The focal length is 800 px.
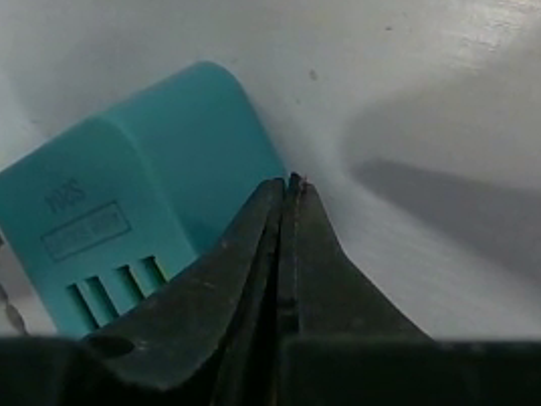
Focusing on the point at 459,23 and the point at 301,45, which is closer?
the point at 459,23

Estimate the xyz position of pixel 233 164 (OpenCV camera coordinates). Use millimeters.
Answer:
(-7, -8, 161)

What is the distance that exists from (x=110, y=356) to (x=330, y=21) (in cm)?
9.0

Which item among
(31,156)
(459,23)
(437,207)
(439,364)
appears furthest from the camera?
(31,156)

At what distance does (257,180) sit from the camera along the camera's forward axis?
0.540ft

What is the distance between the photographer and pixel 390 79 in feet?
0.475

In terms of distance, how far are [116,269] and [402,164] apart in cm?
6.4

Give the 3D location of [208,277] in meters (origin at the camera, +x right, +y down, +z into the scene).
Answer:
(-0.007, 0.009, 0.099)

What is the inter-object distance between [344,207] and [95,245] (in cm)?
5.2

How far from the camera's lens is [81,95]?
204mm

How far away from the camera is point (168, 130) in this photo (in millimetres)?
154

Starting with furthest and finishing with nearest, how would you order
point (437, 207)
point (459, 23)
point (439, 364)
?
point (437, 207)
point (459, 23)
point (439, 364)

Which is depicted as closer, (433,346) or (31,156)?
(433,346)

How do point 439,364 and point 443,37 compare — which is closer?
point 439,364

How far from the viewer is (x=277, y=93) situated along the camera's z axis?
0.535ft

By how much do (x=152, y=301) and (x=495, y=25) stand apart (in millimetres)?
73

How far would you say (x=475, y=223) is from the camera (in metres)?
0.148

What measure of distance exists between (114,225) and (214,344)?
0.090 metres

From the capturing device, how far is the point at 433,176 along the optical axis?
0.488 ft

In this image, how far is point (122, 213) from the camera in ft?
0.525

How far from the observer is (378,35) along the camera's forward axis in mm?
142

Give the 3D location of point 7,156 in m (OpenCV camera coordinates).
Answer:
(-0.077, -0.014, 0.238)

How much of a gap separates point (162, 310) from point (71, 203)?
0.085m
